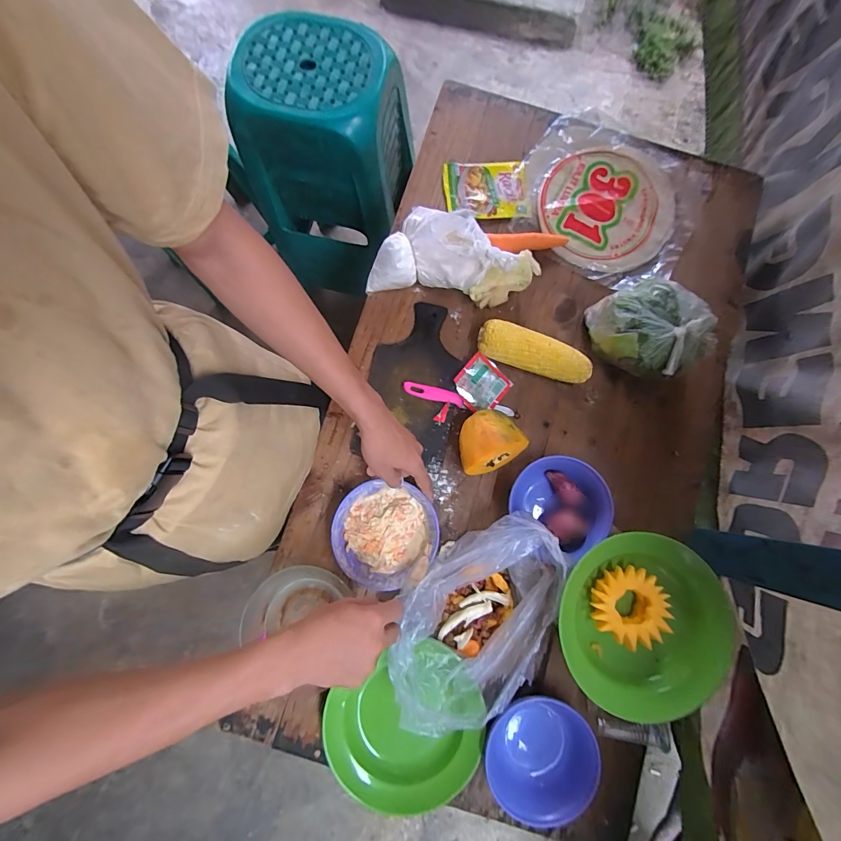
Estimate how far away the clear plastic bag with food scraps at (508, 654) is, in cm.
52.0
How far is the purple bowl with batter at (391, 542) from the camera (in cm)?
55.3
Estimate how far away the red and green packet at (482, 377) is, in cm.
59.2
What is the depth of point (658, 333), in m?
0.520
